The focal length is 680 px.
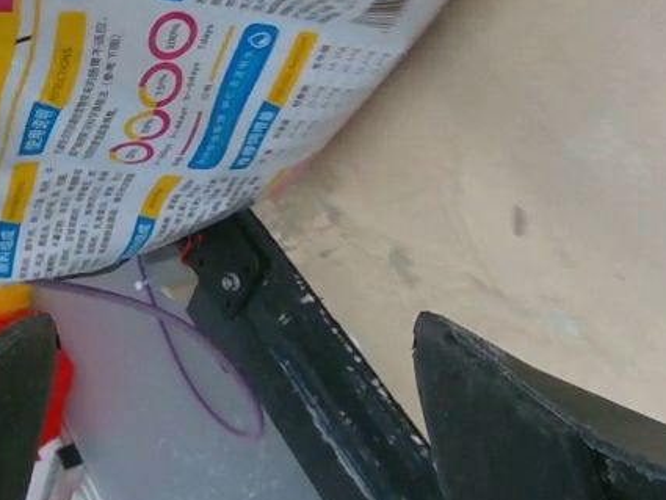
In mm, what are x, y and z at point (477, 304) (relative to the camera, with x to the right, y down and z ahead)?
(72, 28, 359)

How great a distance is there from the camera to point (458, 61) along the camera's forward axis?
0.34m

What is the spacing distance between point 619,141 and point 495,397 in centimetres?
21.7

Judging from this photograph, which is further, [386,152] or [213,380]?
[213,380]

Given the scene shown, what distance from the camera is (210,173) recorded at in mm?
302

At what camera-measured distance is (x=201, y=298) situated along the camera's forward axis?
53.5cm

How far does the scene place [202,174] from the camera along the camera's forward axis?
30.0 centimetres

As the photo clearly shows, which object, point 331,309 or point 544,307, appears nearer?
point 544,307

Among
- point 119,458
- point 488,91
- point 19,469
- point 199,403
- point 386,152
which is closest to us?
point 19,469

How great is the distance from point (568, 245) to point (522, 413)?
234 mm

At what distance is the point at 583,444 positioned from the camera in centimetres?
8.4

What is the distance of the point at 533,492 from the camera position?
0.09 metres

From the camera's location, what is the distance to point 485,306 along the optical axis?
14.03 inches

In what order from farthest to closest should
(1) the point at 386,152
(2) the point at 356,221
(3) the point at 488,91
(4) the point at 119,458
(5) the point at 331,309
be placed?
(4) the point at 119,458 > (5) the point at 331,309 > (2) the point at 356,221 > (1) the point at 386,152 > (3) the point at 488,91

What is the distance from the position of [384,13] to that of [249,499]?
41.7 cm

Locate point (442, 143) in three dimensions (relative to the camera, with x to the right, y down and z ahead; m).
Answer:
(0.054, -0.053, 0.352)

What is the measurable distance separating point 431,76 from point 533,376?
0.859ft

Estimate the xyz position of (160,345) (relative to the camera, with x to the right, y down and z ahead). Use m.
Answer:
(-0.157, 0.087, 0.604)

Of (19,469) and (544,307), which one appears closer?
(19,469)

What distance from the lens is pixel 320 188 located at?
1.382 feet

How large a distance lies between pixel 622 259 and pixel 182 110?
19.2 cm

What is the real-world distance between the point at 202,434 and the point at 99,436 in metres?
0.25

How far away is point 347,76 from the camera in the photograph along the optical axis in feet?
0.94
